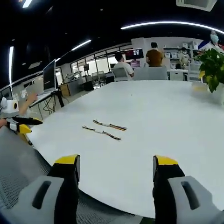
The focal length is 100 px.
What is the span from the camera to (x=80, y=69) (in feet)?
19.686

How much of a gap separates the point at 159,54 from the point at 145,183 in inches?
102.20

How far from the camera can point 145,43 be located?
4.364 meters

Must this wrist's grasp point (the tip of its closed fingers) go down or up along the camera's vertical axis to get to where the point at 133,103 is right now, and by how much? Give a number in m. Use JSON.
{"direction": "up", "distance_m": 0.101}

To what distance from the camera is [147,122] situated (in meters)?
0.339

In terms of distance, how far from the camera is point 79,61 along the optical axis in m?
5.814

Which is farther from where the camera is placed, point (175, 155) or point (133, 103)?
point (133, 103)

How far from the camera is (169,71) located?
2339mm

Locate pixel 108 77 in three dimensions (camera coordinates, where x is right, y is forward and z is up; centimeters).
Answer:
(-17.4, 460.3, 169.5)

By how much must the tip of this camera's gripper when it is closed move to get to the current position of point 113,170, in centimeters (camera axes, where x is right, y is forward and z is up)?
(-1.1, 6.9, -7.5)

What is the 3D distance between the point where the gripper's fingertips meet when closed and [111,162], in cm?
11.5

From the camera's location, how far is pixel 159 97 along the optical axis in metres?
0.529

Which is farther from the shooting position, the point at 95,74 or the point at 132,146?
the point at 95,74

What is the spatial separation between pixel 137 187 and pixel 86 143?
0.680ft

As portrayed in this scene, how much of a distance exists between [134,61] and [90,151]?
3478mm

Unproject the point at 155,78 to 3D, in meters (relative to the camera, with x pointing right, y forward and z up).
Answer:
(0.576, 1.167, 0.453)

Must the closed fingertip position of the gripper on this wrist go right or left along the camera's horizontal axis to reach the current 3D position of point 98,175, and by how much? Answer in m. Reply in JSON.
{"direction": "left", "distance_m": 0.045}

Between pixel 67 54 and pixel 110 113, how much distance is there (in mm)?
6112

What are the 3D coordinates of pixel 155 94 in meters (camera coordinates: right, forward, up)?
(0.280, 0.585, 0.111)

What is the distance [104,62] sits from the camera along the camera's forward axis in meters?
5.715

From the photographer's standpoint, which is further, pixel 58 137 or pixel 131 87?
pixel 131 87

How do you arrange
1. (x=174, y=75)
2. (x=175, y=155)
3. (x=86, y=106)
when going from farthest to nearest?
(x=174, y=75) → (x=86, y=106) → (x=175, y=155)

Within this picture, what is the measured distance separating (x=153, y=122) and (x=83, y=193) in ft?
1.031

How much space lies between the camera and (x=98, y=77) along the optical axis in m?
5.410

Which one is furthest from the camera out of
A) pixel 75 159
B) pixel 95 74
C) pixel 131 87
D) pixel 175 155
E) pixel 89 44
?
pixel 95 74

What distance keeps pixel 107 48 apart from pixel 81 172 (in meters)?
6.591

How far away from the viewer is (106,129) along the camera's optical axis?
350 mm
